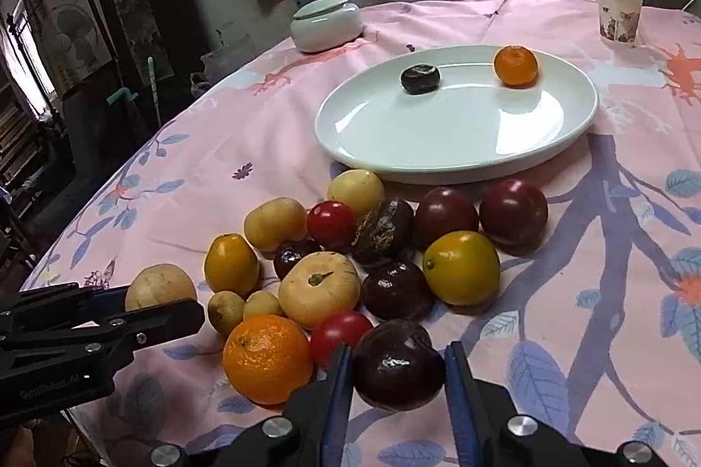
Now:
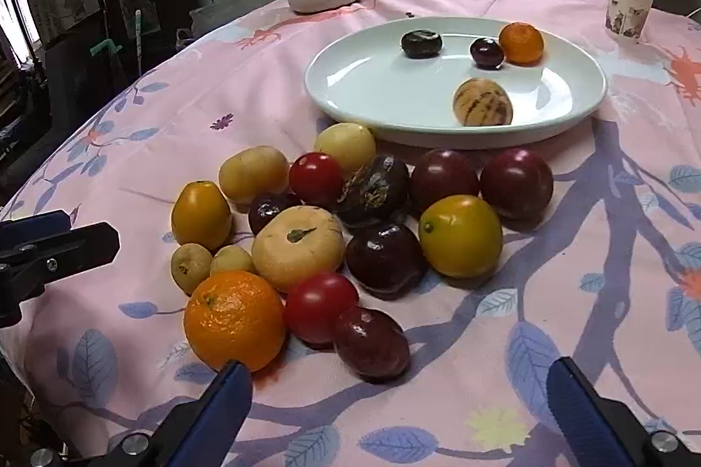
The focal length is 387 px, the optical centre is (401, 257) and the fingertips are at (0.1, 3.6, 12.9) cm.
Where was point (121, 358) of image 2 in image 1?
[169, 395]
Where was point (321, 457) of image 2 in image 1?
out of view
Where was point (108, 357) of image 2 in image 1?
[157, 395]
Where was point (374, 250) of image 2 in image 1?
[385, 288]
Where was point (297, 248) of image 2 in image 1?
[318, 291]
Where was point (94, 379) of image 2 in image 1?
[145, 414]
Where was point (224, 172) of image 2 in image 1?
[248, 223]
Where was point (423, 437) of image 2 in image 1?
[433, 449]
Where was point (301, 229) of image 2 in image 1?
[320, 273]
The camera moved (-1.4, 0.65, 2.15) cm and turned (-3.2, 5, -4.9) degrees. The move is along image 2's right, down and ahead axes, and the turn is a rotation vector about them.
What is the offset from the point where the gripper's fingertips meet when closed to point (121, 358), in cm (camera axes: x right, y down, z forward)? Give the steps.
Same point in image 1: (169, 395)
Lens distortion: too large to triangulate
Depth by eye ~ 15.5 cm
Right of the camera ~ -14.4 cm
Down from the camera ~ 5.2 cm
From the fingertips = (right, down, depth) - fingertips = (-14.4, 5.2, 15.5) - (0.1, 3.6, 12.9) = (-14.5, 1.6, 2.6) cm
Between the fingers? no
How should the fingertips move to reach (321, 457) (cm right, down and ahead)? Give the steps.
Same point in image 1: out of view, so can't triangulate
Depth by eye ~ 12.3 cm
Right of the camera ~ -2.9 cm
Down from the camera ~ 7.2 cm
From the fingertips = (right, down, depth) - fingertips = (-2.9, 7.2, 12.3) - (0.1, 3.6, 12.9) = (-3.0, 3.6, -0.6) cm
Between the fingers? no
